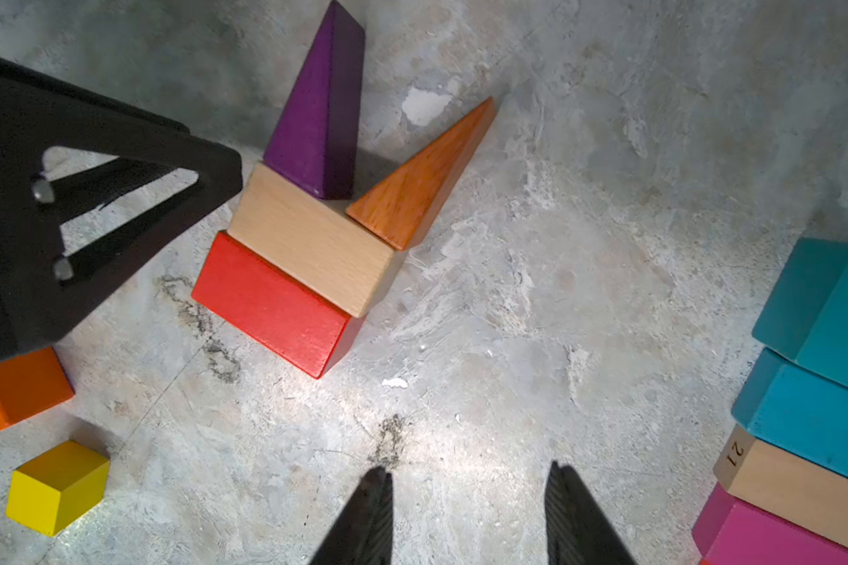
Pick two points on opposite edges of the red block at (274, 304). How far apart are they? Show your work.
Physical size ≈ 2.7 cm
Opposite edges: (254, 338), (291, 278)
Size in the image = √((291 - 254)² + (338 - 278)²) = 70 px
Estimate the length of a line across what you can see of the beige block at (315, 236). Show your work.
Physical size ≈ 2.9 cm
Opposite edges: (290, 275), (334, 207)
Size in the image = √((334 - 290)² + (275 - 207)²) = 81 px
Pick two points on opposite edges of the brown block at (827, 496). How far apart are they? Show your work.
Physical size ≈ 2.4 cm
Opposite edges: (812, 531), (838, 474)
Size in the image = √((838 - 812)² + (531 - 474)²) = 63 px
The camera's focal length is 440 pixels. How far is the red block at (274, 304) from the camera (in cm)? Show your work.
Depth = focal length × physical size / size in the image = 440 × 2.7 / 70 = 17.0 cm
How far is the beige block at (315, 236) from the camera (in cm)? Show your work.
Depth = focal length × physical size / size in the image = 440 × 2.9 / 81 = 15.8 cm
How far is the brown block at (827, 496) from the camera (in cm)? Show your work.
Depth = focal length × physical size / size in the image = 440 × 2.4 / 63 = 16.8 cm
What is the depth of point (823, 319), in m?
0.154
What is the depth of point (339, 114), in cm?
16.6
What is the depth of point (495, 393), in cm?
19.0
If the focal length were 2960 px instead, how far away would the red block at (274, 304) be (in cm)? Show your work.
Depth = focal length × physical size / size in the image = 2960 × 2.7 / 70 = 114.2 cm
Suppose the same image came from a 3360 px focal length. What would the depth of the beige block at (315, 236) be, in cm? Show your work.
Depth = focal length × physical size / size in the image = 3360 × 2.9 / 81 = 120.3 cm
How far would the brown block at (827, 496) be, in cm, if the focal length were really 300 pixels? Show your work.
Depth = focal length × physical size / size in the image = 300 × 2.4 / 63 = 11.4 cm
